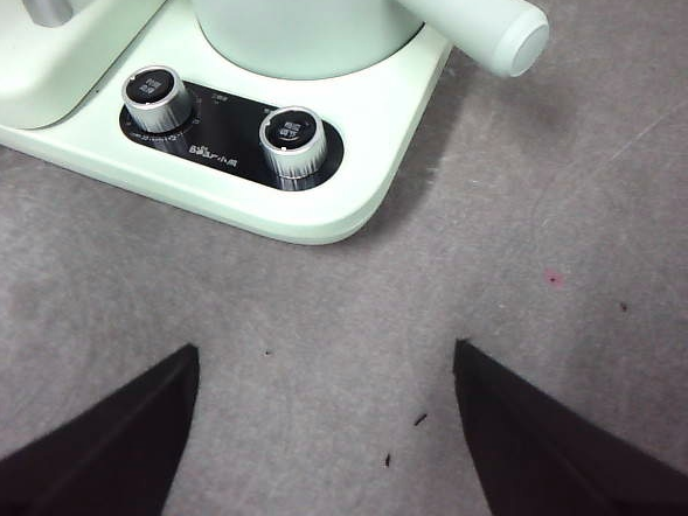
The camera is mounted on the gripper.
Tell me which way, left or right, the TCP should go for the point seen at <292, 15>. left
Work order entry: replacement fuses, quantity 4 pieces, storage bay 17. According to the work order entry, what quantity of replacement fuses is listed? 4 pieces
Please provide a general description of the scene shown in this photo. A pale green and white countertop appliance with two silver and black knobs on a black panel stands at the top of the view, and a light-coloured handle extends to its right. The grey surface beneath it is mostly bare, apart from a few small dark specks and a small pinkish-red mark. Two dark, blurred gripper fingers are visible at the lower edge.
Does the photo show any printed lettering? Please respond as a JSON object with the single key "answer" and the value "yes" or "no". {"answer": "yes"}
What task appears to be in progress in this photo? The open, empty gripper appears to be positioned near a kitchen appliance, although no specific task is evident.
